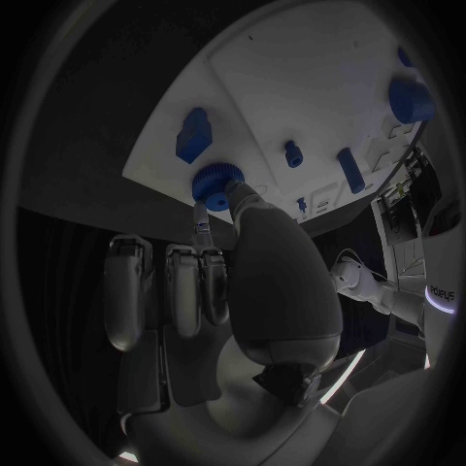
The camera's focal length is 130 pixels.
For the blue block at [194, 136], is its width over 10 millimeters? Write 1 for yes and 0 for no.

1

Distance between the blue gear at [209, 183] and the blue block at [194, 136] please

65 millimeters

Depth to the blue gear at [209, 183], please.

128 millimeters

